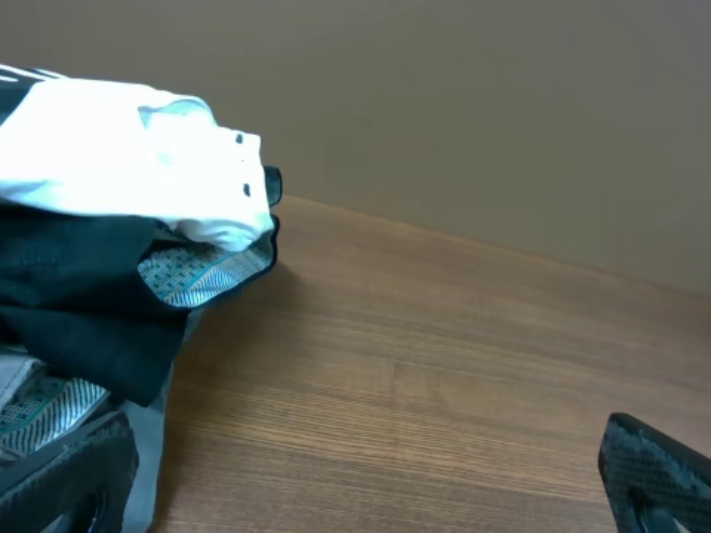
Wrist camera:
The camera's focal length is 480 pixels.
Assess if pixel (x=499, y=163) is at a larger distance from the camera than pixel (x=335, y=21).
yep
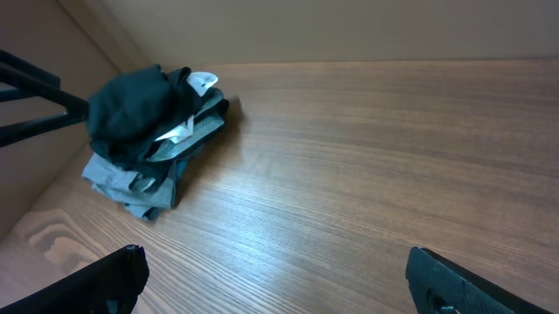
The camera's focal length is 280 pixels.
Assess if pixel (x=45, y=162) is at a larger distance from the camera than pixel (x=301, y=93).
yep
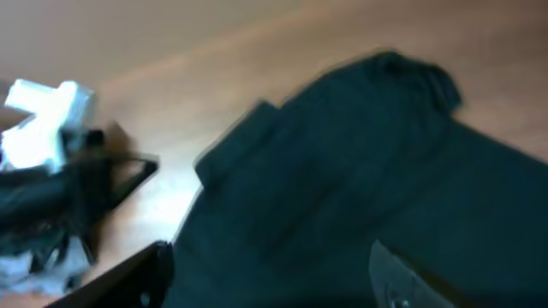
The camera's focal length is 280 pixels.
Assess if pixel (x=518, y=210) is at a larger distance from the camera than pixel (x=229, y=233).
nope
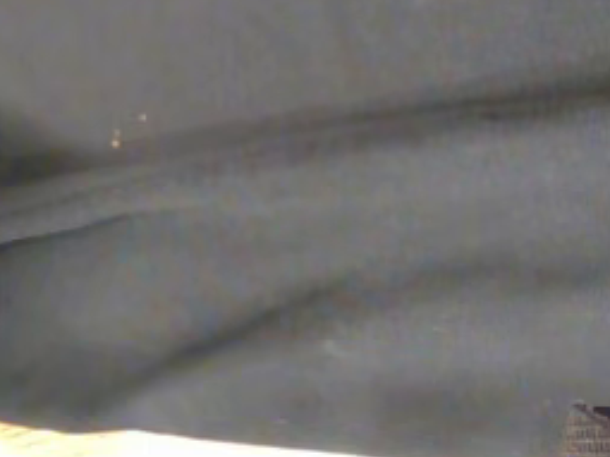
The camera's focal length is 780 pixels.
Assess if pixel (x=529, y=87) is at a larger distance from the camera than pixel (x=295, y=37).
nope
